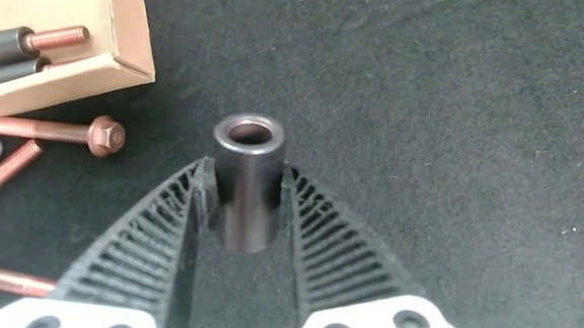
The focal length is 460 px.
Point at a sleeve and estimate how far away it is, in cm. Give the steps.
Pixel: (249, 197)
Endpoints: (243, 251), (251, 114)
Size in the image = √((251 - 243)² + (251 - 114)²) = 137 px
True size ≈ 4.1 cm
Depth = focal length · true size / size in the image = 460 · 4.1 / 137 = 13.8 cm
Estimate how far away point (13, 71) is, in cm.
23.6
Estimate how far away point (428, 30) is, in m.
0.217
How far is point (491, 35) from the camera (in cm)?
21.1
